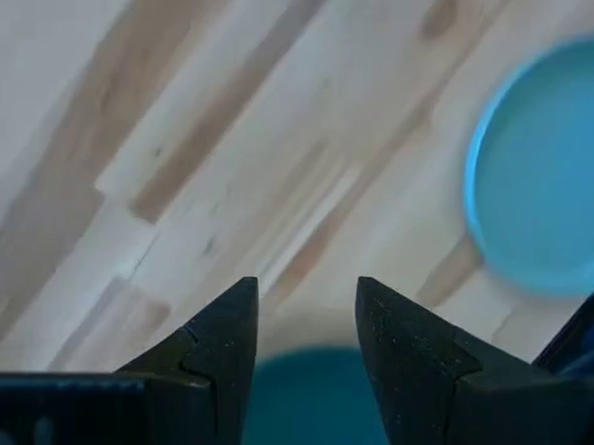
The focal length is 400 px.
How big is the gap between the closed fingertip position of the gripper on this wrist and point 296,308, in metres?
0.184

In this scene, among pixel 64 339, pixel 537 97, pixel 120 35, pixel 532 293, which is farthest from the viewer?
pixel 532 293

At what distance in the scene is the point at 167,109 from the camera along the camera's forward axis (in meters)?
0.241

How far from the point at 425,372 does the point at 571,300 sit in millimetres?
343

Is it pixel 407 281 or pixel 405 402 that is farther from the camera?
pixel 407 281

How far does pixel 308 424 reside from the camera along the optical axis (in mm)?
309

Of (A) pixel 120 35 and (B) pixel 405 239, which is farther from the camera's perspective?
(B) pixel 405 239

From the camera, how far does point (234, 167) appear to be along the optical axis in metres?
0.258

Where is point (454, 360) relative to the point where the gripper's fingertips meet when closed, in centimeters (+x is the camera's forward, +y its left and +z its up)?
(-4.5, -2.1, -0.2)

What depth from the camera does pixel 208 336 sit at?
6.9 cm

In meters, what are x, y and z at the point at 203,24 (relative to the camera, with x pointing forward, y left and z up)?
(0.236, 0.056, 0.118)

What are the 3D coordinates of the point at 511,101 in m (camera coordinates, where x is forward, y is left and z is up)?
(0.285, -0.149, 0.084)

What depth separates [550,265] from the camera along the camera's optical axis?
328 mm

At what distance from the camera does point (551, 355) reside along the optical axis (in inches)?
13.74

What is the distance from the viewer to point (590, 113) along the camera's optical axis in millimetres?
305

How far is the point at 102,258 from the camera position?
250 mm

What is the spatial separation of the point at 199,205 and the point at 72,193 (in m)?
0.078

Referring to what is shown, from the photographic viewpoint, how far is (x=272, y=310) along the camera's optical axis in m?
0.285

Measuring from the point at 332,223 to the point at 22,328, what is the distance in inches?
8.48

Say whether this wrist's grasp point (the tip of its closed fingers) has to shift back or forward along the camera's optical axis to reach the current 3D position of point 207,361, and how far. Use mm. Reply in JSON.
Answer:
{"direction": "back", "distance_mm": 48}

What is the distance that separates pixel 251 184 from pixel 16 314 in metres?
0.173

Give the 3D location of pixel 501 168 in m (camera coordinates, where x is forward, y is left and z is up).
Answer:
(0.299, -0.149, 0.039)

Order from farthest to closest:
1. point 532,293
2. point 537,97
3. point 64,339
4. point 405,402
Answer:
point 532,293 > point 537,97 > point 64,339 > point 405,402

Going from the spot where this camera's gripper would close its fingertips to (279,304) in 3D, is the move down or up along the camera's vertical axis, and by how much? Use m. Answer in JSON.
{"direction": "down", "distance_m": 0.039}

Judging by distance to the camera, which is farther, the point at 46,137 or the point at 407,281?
the point at 407,281

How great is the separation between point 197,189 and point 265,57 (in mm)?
93

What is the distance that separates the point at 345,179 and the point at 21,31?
212mm
